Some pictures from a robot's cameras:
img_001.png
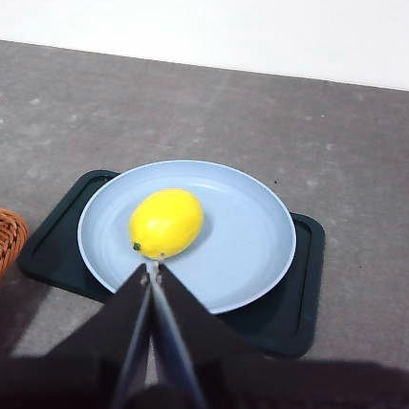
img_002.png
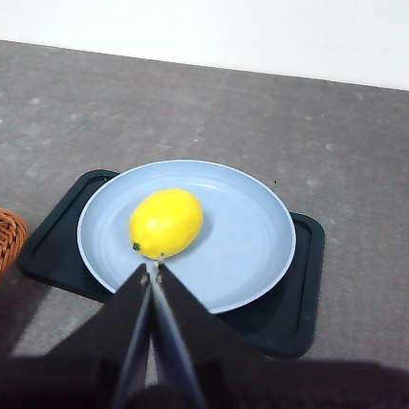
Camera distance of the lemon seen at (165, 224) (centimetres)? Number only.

36.2

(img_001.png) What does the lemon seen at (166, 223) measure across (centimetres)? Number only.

7.1

